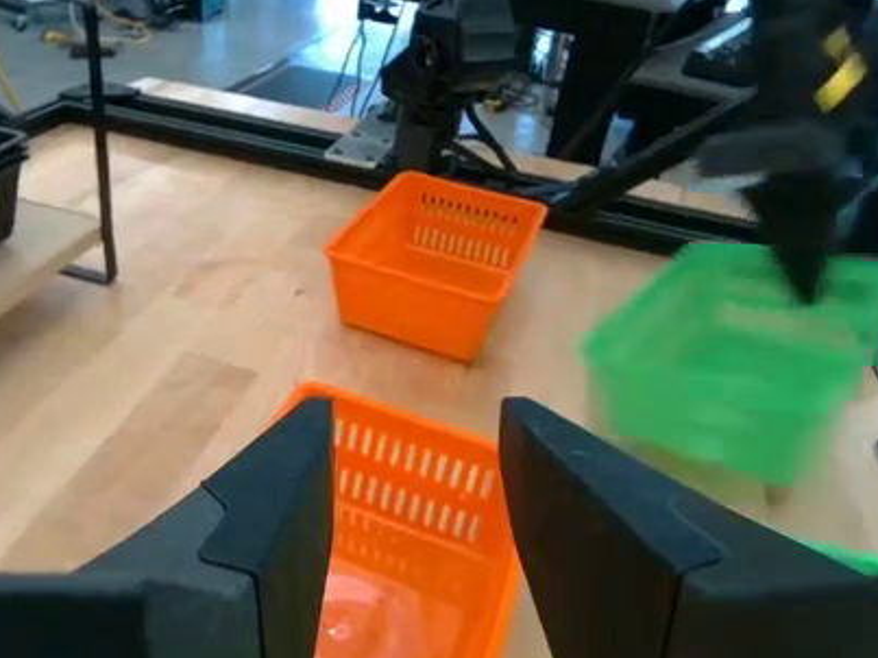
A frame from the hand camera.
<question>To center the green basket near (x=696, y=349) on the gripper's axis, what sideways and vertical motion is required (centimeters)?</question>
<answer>right by 21.3cm / down by 12.1cm</answer>
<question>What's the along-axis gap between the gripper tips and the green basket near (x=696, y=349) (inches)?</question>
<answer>12.5in</answer>
